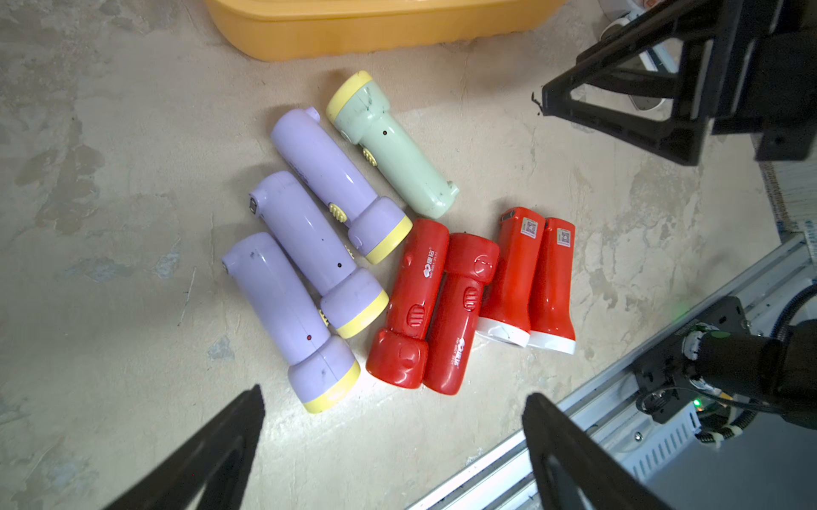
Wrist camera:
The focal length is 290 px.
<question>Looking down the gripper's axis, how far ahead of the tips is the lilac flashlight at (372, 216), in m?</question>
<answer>0.134 m</answer>
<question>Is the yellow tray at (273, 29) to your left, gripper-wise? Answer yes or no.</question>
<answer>yes</answer>
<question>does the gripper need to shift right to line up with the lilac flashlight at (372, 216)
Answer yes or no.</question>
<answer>no</answer>
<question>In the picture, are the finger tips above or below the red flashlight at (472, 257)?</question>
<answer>below</answer>
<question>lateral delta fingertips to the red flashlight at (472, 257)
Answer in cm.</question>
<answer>right: 6.0 cm</answer>
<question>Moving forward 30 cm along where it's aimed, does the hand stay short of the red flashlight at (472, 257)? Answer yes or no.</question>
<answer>no</answer>
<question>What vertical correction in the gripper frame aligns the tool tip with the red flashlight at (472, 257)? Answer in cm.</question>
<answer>down: 2.1 cm</answer>
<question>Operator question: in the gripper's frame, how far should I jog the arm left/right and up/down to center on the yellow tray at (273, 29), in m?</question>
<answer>left: 0.076 m, up: 0.122 m</answer>
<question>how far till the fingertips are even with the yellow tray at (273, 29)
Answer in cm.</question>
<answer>15.5 cm</answer>
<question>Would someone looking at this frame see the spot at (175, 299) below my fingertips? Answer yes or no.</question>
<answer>no</answer>
